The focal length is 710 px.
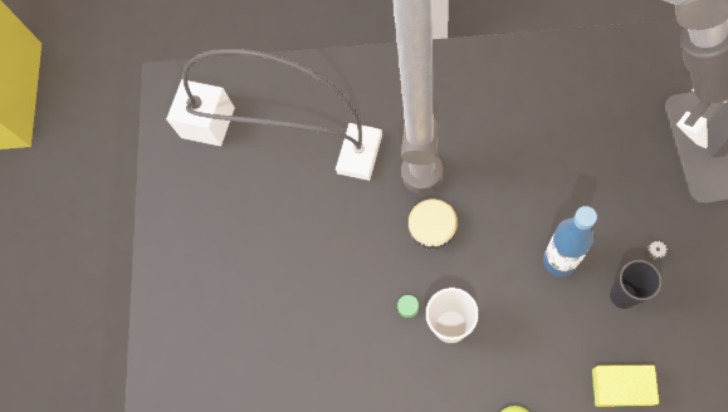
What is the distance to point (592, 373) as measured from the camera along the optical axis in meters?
1.128

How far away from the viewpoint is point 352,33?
2485mm

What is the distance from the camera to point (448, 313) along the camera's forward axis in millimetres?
1190

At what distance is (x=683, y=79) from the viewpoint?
1301 mm

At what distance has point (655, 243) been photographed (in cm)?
117.9

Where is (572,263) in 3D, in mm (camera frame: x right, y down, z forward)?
(338, 92, 1114)

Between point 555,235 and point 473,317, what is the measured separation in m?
0.183

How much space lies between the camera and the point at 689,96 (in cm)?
127.7

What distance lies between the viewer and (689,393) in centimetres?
110.5

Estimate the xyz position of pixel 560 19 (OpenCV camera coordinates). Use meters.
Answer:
(0.684, -0.650, 2.424)

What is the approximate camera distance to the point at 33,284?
2278mm

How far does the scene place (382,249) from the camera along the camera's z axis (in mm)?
1246

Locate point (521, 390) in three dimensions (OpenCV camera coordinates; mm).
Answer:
(259, 304, 1137)
